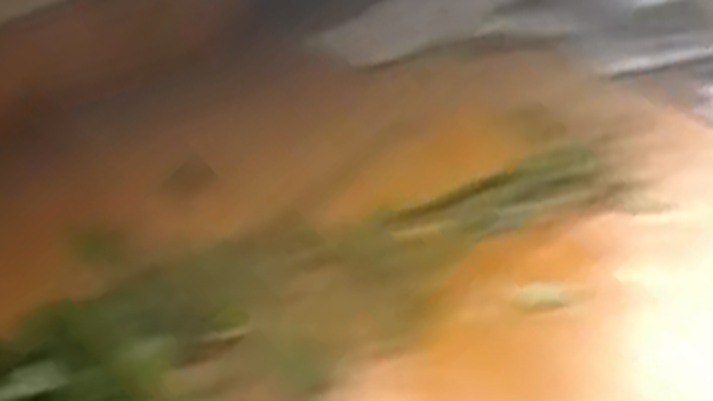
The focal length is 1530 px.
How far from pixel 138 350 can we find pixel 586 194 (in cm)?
49.3

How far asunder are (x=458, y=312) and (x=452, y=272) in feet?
0.16

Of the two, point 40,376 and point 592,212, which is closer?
point 40,376

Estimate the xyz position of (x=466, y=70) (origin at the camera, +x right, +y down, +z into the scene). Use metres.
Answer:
(0.119, -0.141, 1.662)

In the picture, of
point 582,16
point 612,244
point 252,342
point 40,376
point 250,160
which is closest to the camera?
point 40,376

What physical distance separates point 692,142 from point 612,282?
21.1cm

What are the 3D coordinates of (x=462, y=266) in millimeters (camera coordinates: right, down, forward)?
(91, 57, 1315)

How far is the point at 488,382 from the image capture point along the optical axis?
1.22 m

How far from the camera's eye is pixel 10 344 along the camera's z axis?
1133 mm

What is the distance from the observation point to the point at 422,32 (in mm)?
1696

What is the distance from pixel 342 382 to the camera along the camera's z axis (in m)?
1.18

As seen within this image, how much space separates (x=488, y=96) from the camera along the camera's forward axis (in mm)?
1634

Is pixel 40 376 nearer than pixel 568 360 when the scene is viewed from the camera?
Yes

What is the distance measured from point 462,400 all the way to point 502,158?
1.459 ft

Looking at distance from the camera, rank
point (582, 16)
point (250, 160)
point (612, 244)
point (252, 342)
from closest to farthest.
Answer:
point (252, 342), point (612, 244), point (250, 160), point (582, 16)

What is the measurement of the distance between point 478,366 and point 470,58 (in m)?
0.53

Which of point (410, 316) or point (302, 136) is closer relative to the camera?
point (410, 316)

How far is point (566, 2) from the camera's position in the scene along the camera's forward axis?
1.77 metres

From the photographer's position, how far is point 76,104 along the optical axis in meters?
1.51

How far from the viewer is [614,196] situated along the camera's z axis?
1.43 meters

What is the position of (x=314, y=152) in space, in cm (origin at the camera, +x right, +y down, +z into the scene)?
(-4.4, -5.0, 158.9)

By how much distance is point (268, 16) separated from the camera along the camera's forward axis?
5.398 ft

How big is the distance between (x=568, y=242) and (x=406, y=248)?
16.1 centimetres
